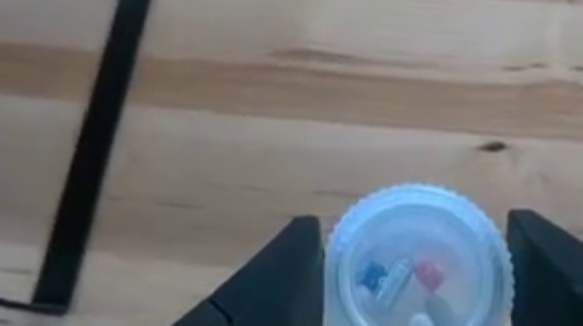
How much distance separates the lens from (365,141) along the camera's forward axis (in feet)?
0.614

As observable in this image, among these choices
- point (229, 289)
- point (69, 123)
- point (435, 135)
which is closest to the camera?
point (229, 289)

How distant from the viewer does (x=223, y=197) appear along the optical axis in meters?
0.189

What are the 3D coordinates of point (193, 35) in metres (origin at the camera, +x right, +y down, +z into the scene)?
(-0.031, -0.041, 0.210)

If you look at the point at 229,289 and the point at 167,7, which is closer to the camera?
the point at 229,289

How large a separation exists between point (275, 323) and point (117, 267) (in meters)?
0.127

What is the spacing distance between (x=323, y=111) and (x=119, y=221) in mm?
67

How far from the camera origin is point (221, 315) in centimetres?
7.2

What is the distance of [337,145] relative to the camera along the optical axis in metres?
0.188

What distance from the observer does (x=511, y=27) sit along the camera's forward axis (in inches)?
7.52

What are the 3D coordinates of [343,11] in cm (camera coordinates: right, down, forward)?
(1.7, -4.8, 20.3)

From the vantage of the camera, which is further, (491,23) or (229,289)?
(491,23)

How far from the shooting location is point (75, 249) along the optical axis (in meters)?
0.192

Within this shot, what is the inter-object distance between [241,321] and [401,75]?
0.135 m

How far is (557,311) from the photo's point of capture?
0.252ft

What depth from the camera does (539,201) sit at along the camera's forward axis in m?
0.172

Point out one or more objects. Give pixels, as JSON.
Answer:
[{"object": "clear bottle", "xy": [417, 279]}]

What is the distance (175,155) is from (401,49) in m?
0.075
